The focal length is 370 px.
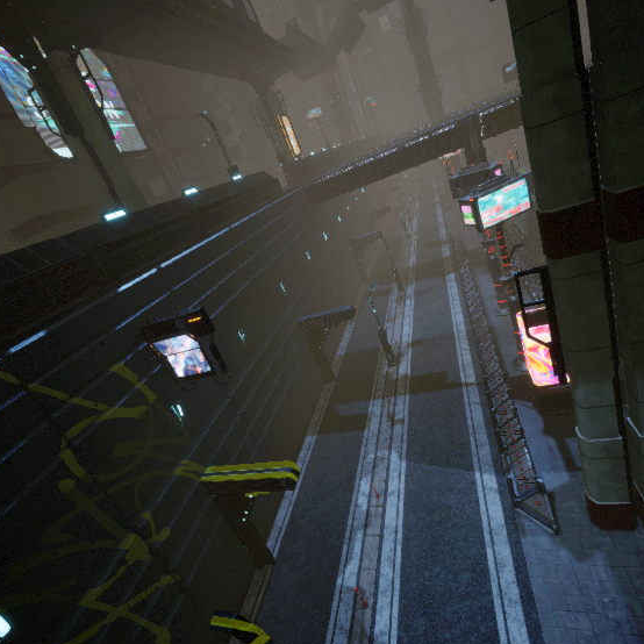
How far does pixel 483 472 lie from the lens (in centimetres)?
1524

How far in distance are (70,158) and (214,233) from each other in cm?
1294

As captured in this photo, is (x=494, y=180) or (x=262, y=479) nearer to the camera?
(x=262, y=479)

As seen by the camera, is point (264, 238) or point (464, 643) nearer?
point (464, 643)

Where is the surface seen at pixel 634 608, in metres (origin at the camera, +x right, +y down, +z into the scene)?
(8.04, 7.40, 10.23)

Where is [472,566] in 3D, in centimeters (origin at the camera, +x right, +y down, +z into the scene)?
(478, 783, 1236)

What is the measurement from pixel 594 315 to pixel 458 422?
400 inches

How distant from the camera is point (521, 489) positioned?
13653 millimetres

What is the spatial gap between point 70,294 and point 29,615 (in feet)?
25.9

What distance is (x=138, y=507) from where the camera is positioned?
10872 mm

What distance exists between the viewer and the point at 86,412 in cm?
979

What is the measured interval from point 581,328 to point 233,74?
3678 cm

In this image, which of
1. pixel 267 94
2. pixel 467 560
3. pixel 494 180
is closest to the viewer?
pixel 467 560

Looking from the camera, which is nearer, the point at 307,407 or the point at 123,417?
the point at 123,417

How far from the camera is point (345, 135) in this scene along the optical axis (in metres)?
73.0

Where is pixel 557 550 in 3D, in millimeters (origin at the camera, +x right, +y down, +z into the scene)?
(7186, 6996, 11979)

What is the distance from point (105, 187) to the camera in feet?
56.2

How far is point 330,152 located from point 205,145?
14.5 metres

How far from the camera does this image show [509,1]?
700cm

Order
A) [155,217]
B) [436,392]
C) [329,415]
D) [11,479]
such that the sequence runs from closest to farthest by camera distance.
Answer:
[11,479], [155,217], [436,392], [329,415]

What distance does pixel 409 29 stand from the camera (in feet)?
181

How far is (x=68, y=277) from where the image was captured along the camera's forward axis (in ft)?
35.7

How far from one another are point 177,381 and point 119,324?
2.58 m
